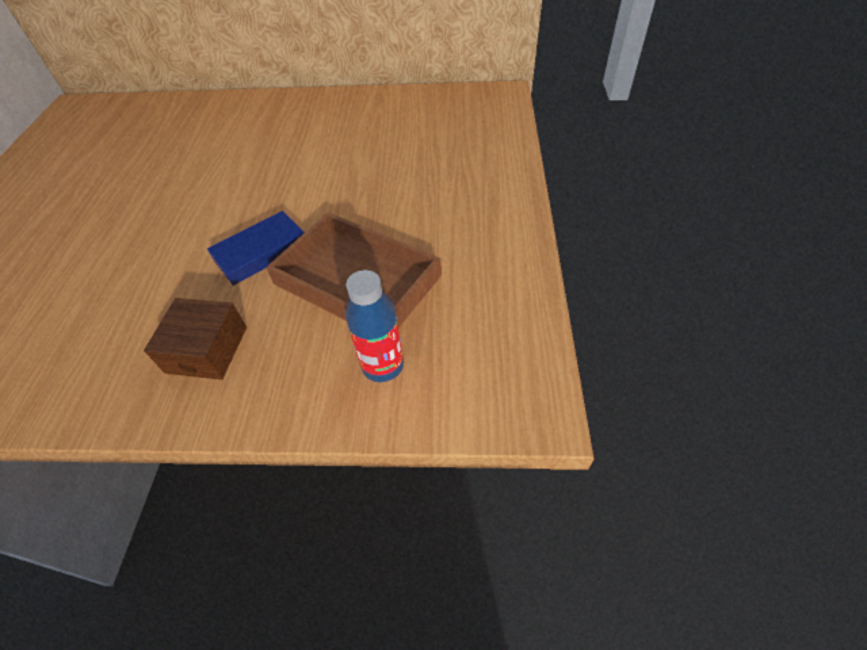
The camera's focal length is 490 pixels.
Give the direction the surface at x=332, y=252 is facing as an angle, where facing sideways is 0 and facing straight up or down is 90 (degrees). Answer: 90 deg
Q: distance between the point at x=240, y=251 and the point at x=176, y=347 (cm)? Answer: 16.7 cm
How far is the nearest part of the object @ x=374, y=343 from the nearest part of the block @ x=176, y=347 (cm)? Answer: 14.5 cm
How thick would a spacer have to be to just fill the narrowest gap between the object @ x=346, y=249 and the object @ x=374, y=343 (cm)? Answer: 0.6 cm
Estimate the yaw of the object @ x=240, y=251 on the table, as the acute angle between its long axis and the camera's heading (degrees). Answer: 54 deg
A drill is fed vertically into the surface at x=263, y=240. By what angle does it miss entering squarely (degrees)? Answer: 0 deg
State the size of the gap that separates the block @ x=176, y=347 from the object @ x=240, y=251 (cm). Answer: 6.0 cm
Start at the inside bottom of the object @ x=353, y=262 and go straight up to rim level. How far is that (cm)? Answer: 2.4 cm
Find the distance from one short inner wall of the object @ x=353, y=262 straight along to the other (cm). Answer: 16.4 cm
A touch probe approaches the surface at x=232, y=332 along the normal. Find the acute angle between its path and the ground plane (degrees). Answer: 0 deg
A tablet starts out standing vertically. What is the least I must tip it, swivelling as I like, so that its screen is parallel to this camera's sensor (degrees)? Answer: 53 deg
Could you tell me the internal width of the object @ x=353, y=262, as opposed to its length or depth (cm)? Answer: 10.5 cm
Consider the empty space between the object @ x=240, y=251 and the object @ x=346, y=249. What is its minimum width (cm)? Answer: 0.7 cm
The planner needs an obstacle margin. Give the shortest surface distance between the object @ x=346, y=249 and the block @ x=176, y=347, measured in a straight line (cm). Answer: 6.7 cm
